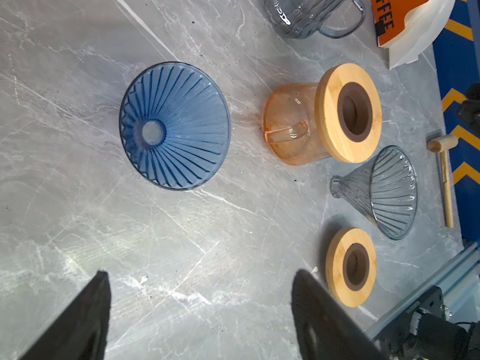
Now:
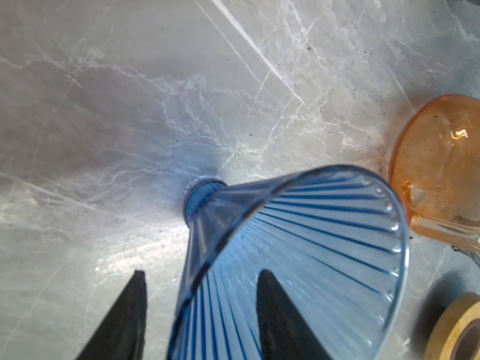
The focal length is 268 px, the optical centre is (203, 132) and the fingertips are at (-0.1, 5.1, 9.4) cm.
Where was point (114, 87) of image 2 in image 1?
[99, 64]
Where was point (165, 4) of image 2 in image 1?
[123, 30]
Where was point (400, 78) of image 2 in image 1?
[261, 76]
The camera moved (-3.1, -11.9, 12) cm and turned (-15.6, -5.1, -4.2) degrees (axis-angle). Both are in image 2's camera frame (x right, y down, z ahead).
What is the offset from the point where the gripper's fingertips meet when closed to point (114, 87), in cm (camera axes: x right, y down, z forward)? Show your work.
In image 1: (99, 64)
Lens distortion: small, but non-square pixels can throw off triangulation
Depth by eye ≈ 12.4 cm
Right of the camera = (x - centre x) × depth / focal length = (114 - 203) × 12.4 / 268 = -4.1 cm
Down from the camera = (y - centre y) × depth / focal length = (87 - 132) × 12.4 / 268 = -2.1 cm
From the fingertips = (right, down, depth) - fingertips = (-4.1, -2.1, 12.4) - (-0.1, 5.1, 9.4) = (-4.0, -7.2, 3.0) cm
Is that point where the fingertips would close? no
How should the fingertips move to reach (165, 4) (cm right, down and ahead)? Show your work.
In image 1: (123, 30)
Lens distortion: small, but non-square pixels can throw off triangulation
Depth by eye ≈ 12.6 cm
Right of the camera ≈ -1.8 cm
Down from the camera ≈ -5.6 cm
From the fingertips = (right, down, depth) - fingertips = (-1.8, -5.6, 12.6) - (-0.1, 5.1, 9.4) = (-1.7, -10.7, 3.2) cm
Is that point where the fingertips would close? no
